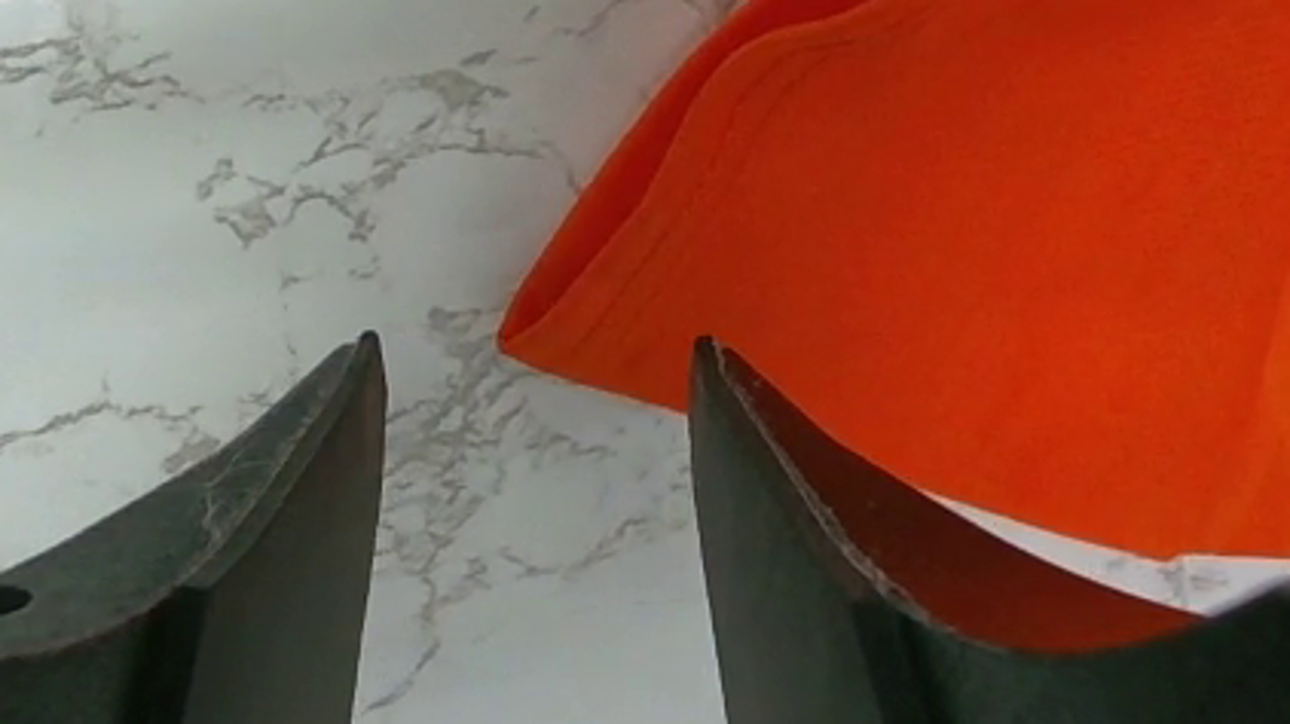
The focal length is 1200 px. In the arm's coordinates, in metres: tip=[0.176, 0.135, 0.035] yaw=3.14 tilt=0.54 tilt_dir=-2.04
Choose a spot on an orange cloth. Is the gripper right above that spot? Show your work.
Orange cloth: pixel (1098, 178)
Going straight down, the gripper lands at: (486, 290)
Offset right in the image ≈ 0.097 m
Offset up in the image ≈ 0.009 m
Image right, in the arm's axes = (cos(yaw), sin(yaw)) = (cos(3.14), sin(3.14)) = (-1.000, 0.002)
Image up, in the arm's axes = (-sin(yaw), cos(yaw)) = (-0.002, -1.000)
Move = offset right × image right + offset up × image up = 0.097 × (-1.000, 0.002) + 0.009 × (-0.002, -1.000) = (-0.097, -0.009) m
Target = tip + move = (0.176, 0.135) + (-0.097, -0.009) = (0.079, 0.126) m
Length of the move = √((-0.097)² + (-0.009)²) = 0.097 m
Lined up (within 0.02 m)? 0.097 ≥ 0.02, so no
